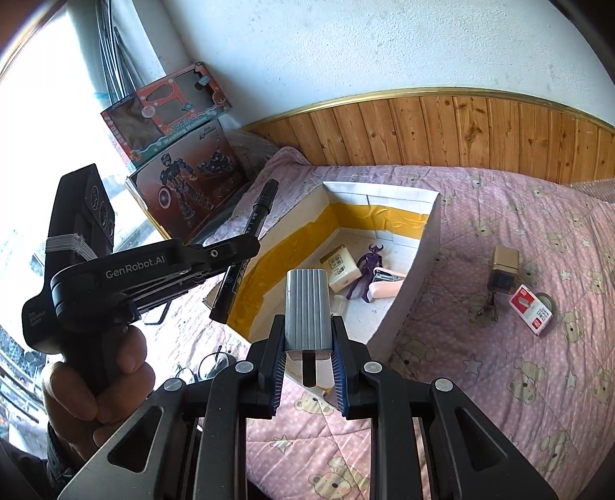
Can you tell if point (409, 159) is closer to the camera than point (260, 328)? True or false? false
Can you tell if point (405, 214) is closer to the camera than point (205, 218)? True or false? true
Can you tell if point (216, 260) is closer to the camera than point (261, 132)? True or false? true
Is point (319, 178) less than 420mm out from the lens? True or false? false
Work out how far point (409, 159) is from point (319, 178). 291mm
